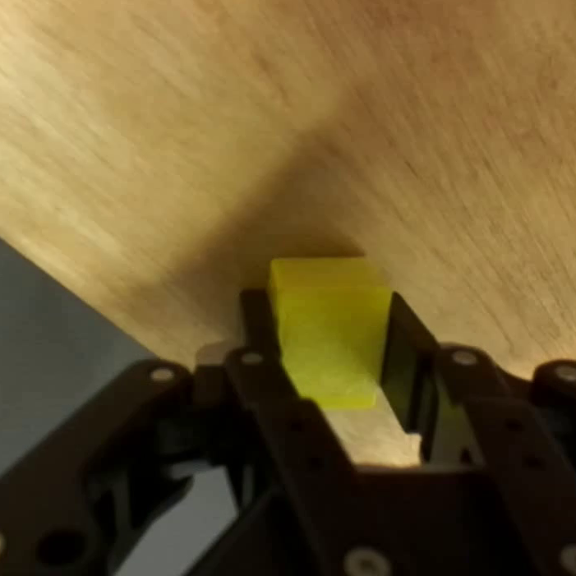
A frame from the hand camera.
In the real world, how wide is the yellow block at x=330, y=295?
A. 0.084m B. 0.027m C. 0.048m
B
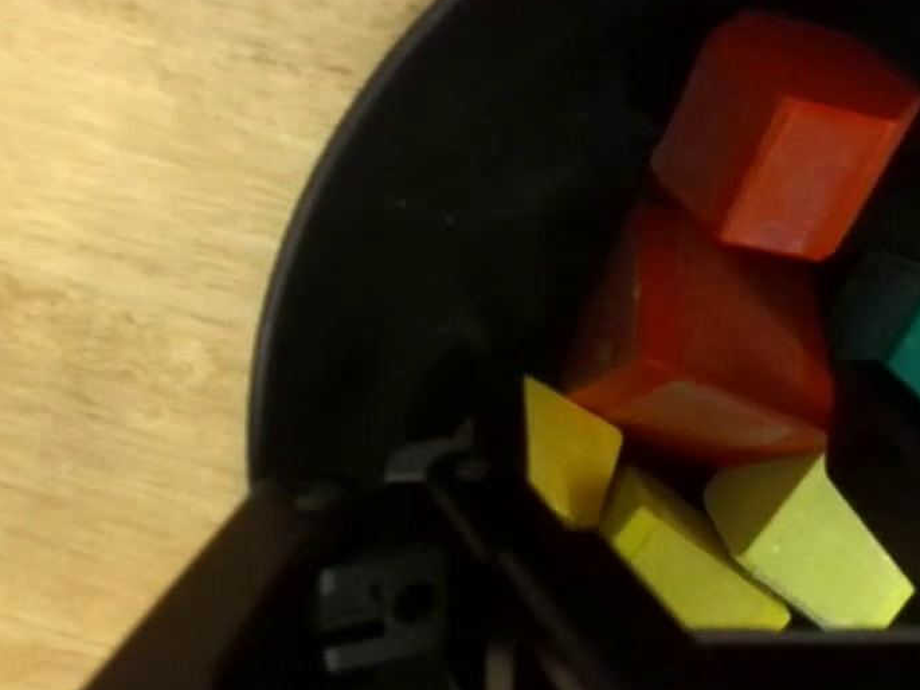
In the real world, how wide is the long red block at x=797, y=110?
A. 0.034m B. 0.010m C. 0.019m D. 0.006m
A
